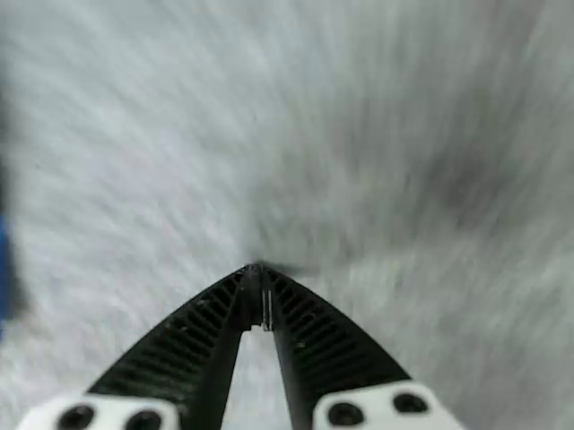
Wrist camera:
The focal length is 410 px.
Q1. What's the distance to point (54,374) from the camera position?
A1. 0.147 m

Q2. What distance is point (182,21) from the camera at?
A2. 0.091 m

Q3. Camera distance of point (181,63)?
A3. 0.095 m

